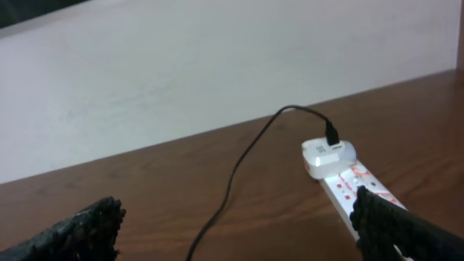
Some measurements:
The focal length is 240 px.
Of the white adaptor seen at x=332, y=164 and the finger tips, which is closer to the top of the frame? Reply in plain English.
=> The white adaptor seen at x=332, y=164 is closer to the top edge than the finger tips.
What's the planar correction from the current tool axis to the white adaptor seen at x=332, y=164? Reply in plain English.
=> In the gripper's frame, pointing the fingers straight at the white adaptor seen at x=332, y=164 calls for a shift of 0.139 m right and 0.105 m down.
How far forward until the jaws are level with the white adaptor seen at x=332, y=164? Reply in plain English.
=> In the pointing direction, the distance still to close between the jaws and the white adaptor seen at x=332, y=164 is 0.201 m.
